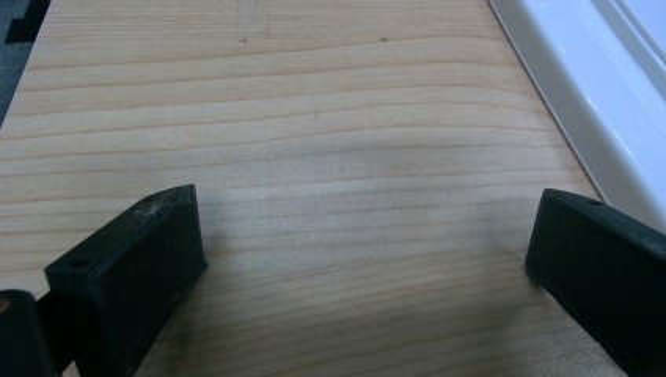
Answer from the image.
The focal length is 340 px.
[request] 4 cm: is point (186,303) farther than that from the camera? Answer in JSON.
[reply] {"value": true}
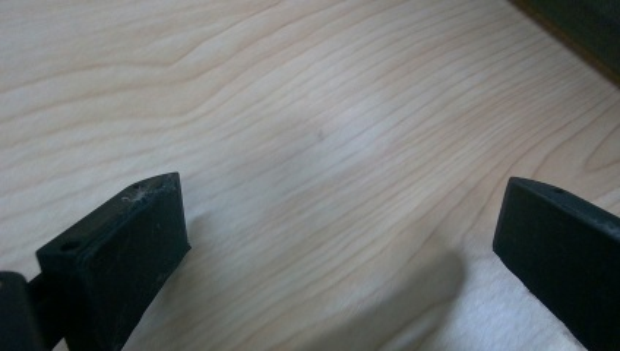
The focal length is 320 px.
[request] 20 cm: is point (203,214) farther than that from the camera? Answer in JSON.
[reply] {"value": false}
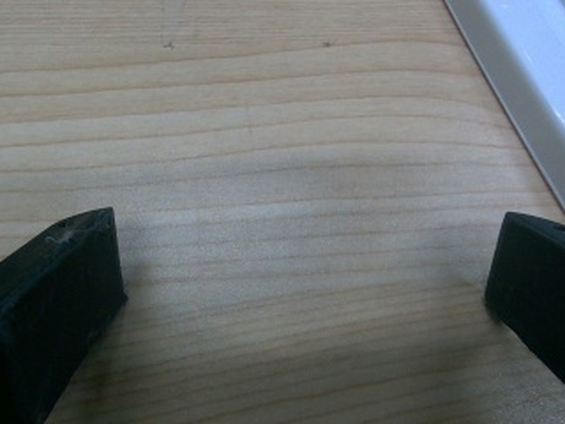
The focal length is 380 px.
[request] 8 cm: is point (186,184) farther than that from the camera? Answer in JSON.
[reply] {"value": true}
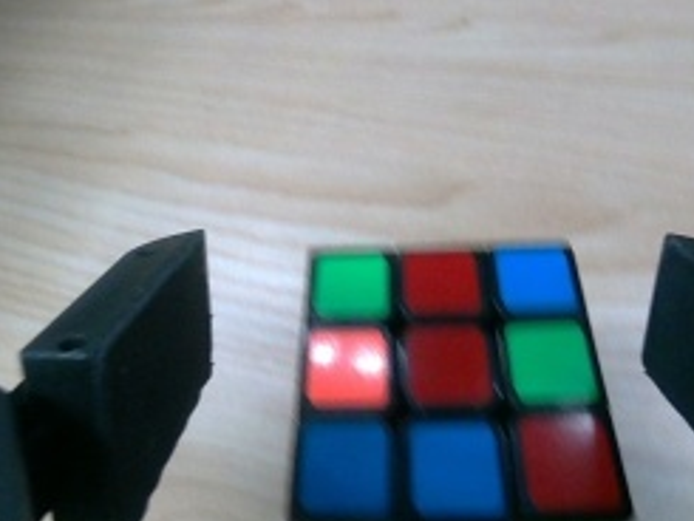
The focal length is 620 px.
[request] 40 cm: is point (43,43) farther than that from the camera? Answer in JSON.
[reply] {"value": false}
